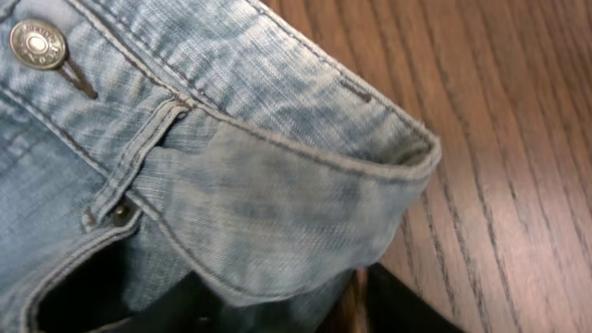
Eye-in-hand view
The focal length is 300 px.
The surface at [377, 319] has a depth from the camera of 3.3 inches.
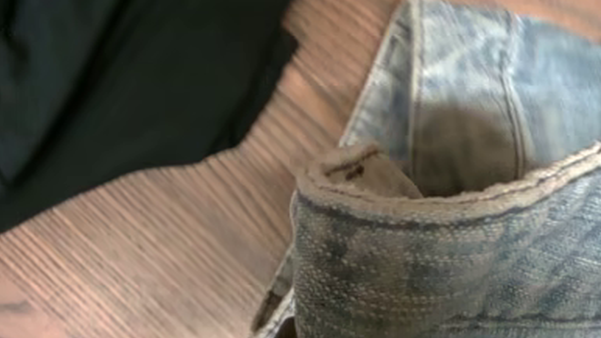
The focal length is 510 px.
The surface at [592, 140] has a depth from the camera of 8.0 inches.
